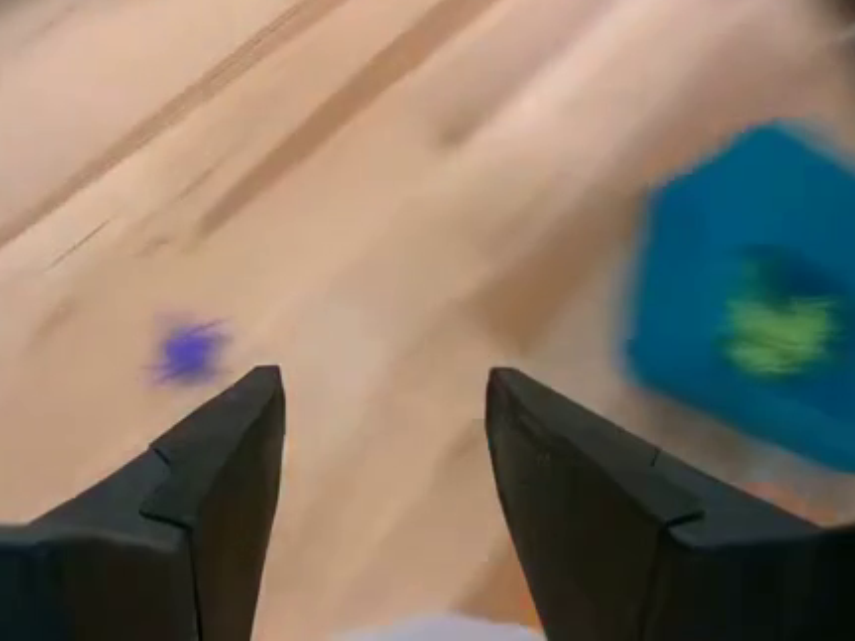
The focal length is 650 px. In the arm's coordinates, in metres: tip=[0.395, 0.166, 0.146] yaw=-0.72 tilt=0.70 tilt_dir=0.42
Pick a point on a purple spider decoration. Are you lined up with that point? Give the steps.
Purple spider decoration: at (195, 342)
Going straight down, the gripper lands at: (232, 439)
Gap right in the picture: about -0.017 m
Gap up in the picture: about 0.037 m
Picture right, in the arm's axes = (cos(yaw), sin(yaw)) = (cos(-0.72), sin(-0.72)) = (0.752, -0.659)
Picture up, in the arm's axes = (-sin(yaw), cos(yaw)) = (0.659, 0.752)
Move = gap right * picture right + gap up * picture up = -0.017 * (0.752, -0.659) + 0.037 * (0.659, 0.752) = (0.012, 0.039) m
New position = tip + move = (0.395, 0.166) + (0.012, 0.039) = (0.407, 0.205) m
Distance to move = sqrt(0.012^2 + 0.039^2) = 0.041 m
Lined up (within 0.02 m)? 0.041 >= 0.02, so no
